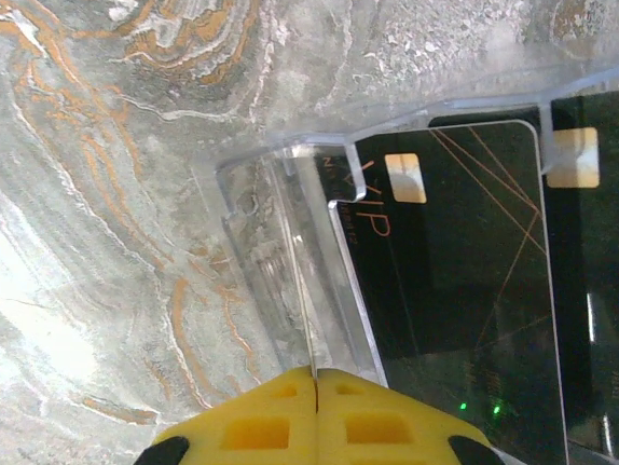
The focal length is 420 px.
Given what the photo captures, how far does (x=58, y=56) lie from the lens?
10.7cm

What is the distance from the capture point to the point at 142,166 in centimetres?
12.0

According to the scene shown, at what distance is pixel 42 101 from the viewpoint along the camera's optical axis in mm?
108

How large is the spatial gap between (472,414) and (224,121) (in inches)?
4.10

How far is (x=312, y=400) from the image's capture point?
0.08m

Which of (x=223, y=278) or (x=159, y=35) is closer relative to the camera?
(x=159, y=35)

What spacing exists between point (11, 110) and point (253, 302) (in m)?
0.09

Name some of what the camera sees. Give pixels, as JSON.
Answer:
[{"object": "clear plastic tray", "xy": [259, 219]}]

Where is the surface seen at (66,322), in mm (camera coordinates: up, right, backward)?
(-27, -73, -126)

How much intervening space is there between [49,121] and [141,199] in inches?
1.19

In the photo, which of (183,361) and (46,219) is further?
(183,361)

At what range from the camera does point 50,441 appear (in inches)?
5.31

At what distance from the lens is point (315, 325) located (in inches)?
5.91

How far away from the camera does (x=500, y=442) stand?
10.4 cm

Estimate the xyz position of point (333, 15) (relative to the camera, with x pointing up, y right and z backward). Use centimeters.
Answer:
(6.4, 0.7, -12.2)

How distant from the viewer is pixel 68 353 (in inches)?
5.06

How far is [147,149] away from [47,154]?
0.03 meters
